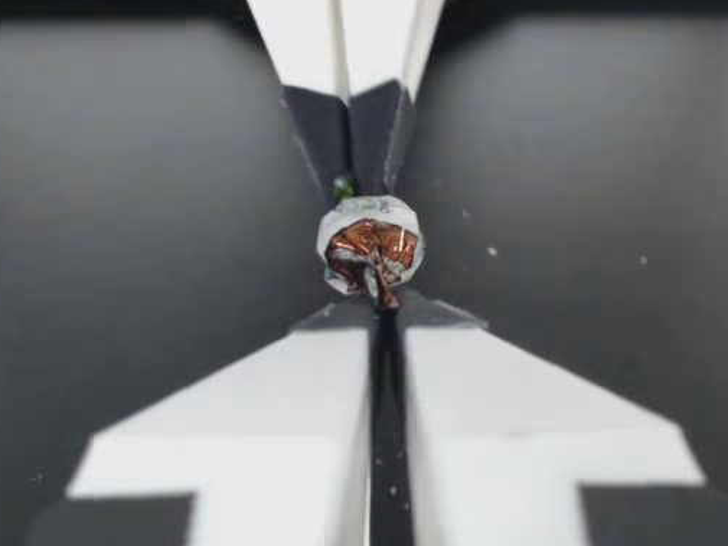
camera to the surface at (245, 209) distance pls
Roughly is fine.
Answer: 0.45 m.
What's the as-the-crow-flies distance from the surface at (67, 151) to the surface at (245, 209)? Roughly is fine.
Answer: 0.11 m.
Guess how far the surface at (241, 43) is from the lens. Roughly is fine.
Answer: 0.56 m.
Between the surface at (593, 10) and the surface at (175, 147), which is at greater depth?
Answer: The surface at (593, 10).
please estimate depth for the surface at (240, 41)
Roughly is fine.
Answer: 0.56 m.
